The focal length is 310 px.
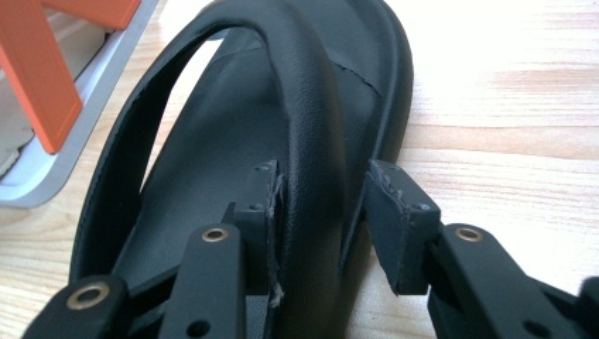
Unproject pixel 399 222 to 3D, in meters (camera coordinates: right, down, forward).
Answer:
(0.024, 0.013, 0.074)

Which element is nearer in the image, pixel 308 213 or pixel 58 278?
pixel 308 213

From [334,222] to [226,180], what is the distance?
84 millimetres

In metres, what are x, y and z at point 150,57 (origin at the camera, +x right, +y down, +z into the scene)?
(-0.111, -0.084, 0.228)

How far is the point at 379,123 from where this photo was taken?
0.416ft

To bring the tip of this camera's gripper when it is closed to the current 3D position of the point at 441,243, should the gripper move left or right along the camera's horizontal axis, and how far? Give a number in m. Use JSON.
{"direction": "right", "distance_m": 0.023}

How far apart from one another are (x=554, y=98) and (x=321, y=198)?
13.0 centimetres

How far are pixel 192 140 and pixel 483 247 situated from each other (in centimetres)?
15.2

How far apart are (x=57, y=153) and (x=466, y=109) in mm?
232

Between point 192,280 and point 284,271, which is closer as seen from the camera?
point 192,280

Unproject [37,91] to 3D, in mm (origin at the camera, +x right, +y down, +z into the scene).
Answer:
(-148, -44, 173)

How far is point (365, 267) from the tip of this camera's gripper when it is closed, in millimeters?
34

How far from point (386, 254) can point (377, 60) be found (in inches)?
4.02

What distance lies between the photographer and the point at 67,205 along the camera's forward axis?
0.182 m

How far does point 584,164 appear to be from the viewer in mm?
125

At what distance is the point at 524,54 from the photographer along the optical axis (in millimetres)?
153

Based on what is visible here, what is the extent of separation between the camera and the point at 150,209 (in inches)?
6.55

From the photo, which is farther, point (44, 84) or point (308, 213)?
point (44, 84)

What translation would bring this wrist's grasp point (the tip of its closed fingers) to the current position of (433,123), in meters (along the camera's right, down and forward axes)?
(0.056, -0.029, 0.037)

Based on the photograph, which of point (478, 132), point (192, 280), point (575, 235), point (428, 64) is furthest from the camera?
point (428, 64)

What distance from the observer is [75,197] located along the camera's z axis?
184 mm

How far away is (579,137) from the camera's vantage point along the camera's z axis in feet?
0.425

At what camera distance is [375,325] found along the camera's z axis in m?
0.118

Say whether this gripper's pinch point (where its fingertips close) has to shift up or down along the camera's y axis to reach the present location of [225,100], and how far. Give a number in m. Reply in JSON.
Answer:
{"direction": "up", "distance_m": 0.046}

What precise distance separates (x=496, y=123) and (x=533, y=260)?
0.202ft

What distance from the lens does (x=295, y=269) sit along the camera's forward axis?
0.081 meters

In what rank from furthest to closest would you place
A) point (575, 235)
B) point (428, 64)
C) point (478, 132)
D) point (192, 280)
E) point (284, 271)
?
point (428, 64) > point (478, 132) > point (575, 235) > point (284, 271) > point (192, 280)
